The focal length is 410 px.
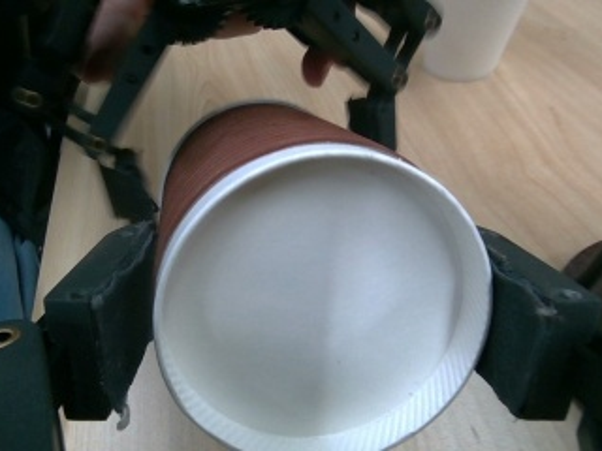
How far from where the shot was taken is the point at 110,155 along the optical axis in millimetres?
129

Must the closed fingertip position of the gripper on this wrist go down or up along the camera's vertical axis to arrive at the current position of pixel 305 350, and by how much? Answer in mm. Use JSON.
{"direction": "down", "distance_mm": 17}

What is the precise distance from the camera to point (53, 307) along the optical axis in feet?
0.20

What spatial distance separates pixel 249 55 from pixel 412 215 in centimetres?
34.2

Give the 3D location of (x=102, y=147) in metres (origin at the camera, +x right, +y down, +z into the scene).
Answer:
(-0.065, -0.025, 0.127)

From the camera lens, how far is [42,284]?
9.39 inches

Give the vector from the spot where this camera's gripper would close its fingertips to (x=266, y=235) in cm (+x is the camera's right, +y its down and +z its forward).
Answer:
(-0.5, -0.5, -4.3)

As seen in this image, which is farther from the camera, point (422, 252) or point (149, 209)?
point (149, 209)

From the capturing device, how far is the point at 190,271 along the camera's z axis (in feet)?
0.23

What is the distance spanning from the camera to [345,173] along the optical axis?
0.07 meters

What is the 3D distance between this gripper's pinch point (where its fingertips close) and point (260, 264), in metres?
0.04

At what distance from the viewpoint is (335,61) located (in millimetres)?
153

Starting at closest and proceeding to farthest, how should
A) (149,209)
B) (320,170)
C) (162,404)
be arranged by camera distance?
(320,170)
(149,209)
(162,404)

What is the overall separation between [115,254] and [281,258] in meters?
0.03

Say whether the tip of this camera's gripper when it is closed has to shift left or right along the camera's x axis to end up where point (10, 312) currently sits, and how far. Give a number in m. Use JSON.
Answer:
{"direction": "left", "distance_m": 0.160}

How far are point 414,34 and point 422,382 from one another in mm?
125

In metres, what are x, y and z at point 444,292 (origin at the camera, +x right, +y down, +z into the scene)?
(0.027, 0.012, 0.079)

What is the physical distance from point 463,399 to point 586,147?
0.18 meters

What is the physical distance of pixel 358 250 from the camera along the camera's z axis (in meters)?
0.07

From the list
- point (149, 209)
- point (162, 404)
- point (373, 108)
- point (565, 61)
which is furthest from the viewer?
point (565, 61)

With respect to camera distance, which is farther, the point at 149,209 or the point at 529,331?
the point at 149,209

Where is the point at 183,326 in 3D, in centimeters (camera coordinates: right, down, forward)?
(-2.1, 1.8, 7.1)

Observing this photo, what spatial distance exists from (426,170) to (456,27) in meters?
0.11

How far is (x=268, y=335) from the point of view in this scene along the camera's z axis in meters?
0.07

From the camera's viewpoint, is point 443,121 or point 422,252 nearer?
point 422,252

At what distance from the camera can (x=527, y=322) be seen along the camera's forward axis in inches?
2.84

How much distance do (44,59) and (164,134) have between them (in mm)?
203
